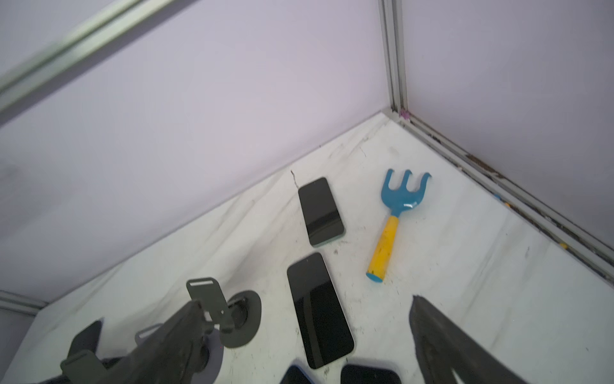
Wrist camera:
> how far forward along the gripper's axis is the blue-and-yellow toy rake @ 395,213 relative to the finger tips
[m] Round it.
About 0.25 m.
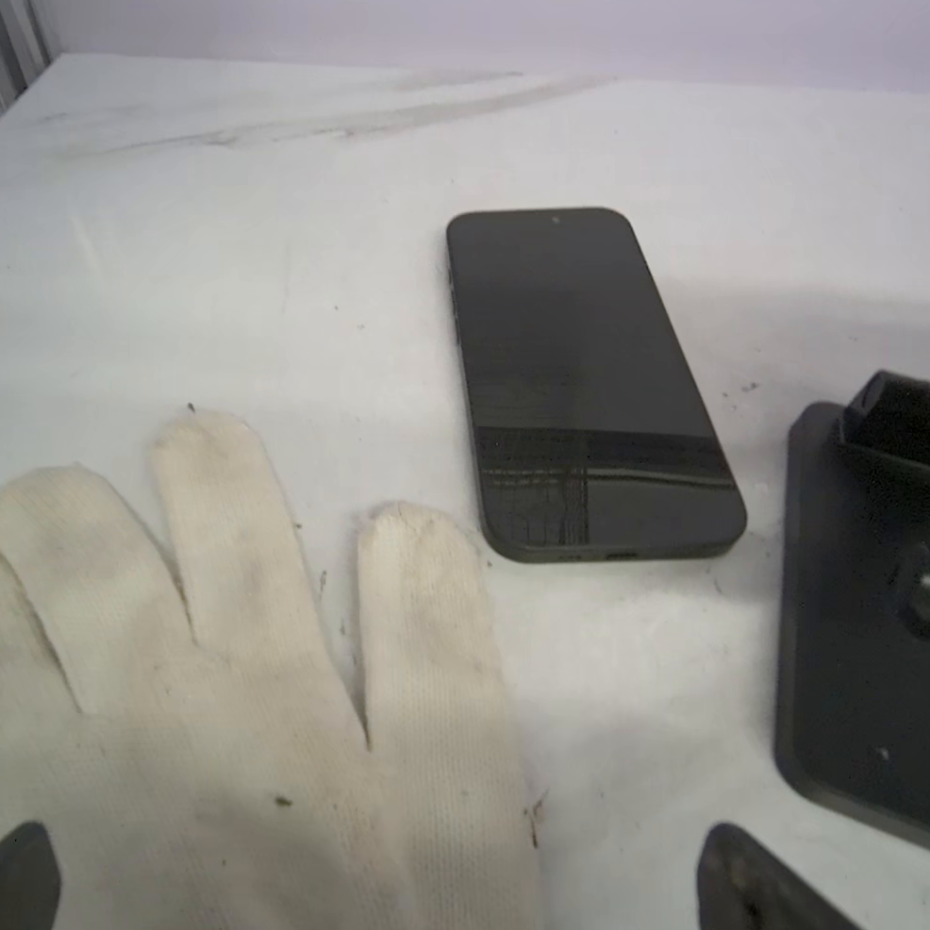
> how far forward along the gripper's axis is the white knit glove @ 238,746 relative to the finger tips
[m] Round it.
About 0.04 m.
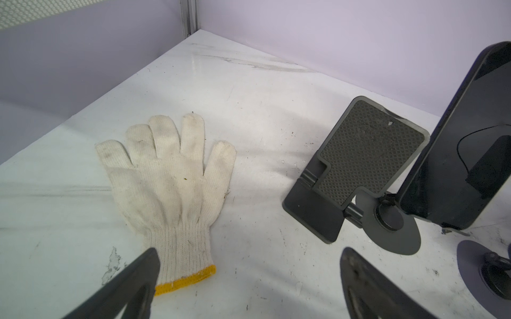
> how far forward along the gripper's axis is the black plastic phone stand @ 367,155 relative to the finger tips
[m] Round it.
About 0.09 m.
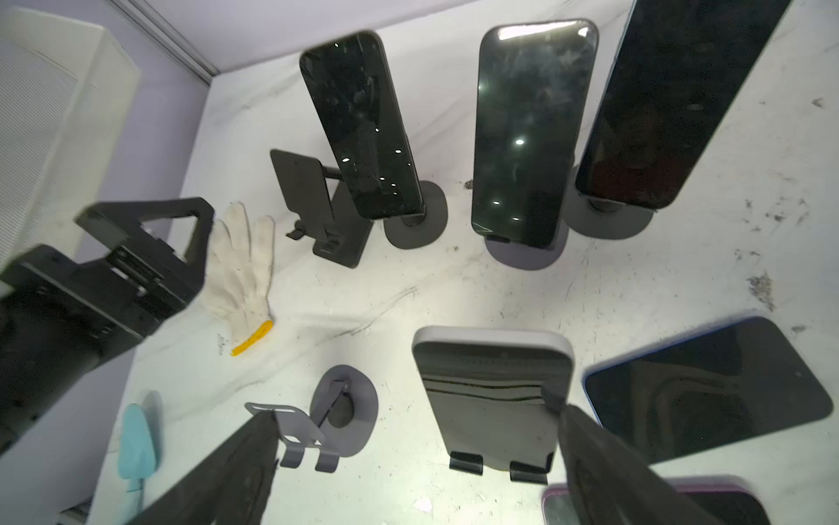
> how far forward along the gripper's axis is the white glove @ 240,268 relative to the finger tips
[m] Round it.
About 0.30 m.
